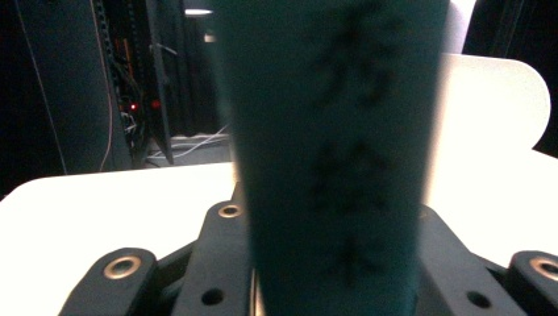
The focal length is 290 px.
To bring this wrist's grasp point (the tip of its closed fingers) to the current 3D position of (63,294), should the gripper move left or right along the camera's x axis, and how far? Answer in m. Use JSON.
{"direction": "left", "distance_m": 0.179}

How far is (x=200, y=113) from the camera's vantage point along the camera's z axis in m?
1.990

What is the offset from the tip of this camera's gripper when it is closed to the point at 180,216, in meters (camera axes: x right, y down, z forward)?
(-0.120, 0.058, 0.209)

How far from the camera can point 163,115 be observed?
4.653 ft

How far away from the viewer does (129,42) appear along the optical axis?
1.662 metres

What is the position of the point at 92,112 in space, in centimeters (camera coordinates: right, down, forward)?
(-78.6, -19.4, 119.7)

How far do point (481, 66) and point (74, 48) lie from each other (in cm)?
132.1

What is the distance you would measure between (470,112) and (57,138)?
4.817 feet

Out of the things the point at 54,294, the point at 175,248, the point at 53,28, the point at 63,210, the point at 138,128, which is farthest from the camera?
the point at 138,128

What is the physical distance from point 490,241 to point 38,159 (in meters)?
1.551

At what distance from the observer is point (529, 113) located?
0.655 ft

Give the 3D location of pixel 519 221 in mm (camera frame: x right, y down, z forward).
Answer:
(268, 71, 316)

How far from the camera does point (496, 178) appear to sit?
40.5 centimetres

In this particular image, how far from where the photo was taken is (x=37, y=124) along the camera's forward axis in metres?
1.159

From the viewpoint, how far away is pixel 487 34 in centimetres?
113.5

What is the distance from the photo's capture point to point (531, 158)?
1.534 feet

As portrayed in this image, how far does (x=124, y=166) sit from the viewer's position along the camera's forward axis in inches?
53.04

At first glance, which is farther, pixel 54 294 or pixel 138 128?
pixel 138 128

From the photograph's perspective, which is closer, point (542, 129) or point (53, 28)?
point (542, 129)

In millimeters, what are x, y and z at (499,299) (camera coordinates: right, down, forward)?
(39, 25, 51)

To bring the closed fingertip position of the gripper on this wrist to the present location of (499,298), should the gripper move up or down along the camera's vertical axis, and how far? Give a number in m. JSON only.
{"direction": "down", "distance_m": 0.018}

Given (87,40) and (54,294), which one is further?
(87,40)

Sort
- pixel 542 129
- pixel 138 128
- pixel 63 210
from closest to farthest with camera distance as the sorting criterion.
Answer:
pixel 542 129 < pixel 63 210 < pixel 138 128

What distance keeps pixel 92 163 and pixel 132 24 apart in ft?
2.831

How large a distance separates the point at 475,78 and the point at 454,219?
0.160 metres

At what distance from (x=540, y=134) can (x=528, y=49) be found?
122.0cm

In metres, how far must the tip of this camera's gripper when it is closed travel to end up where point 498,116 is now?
0.199
